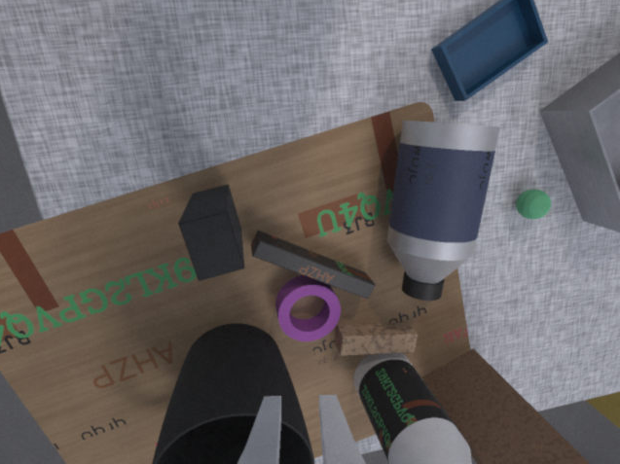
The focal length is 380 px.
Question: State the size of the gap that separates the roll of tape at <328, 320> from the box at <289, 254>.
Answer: around 5mm

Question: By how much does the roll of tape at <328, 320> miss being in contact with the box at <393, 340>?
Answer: around 12mm

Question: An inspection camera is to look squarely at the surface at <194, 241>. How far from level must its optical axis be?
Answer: around 90 degrees

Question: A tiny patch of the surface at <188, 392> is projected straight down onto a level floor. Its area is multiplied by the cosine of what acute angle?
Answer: around 87 degrees

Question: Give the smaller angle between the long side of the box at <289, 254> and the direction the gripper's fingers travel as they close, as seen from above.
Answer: around 26 degrees

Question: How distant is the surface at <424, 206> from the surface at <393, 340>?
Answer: around 129mm

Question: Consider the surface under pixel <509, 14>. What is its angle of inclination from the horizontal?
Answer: around 0 degrees

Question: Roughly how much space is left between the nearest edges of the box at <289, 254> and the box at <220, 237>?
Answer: around 11mm

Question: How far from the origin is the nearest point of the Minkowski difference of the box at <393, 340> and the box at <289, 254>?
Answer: around 36mm

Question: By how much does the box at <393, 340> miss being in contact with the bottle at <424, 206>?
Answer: around 46mm

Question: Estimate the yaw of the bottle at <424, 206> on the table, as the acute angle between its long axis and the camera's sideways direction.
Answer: around 86 degrees

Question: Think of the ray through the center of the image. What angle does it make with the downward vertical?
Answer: around 21 degrees

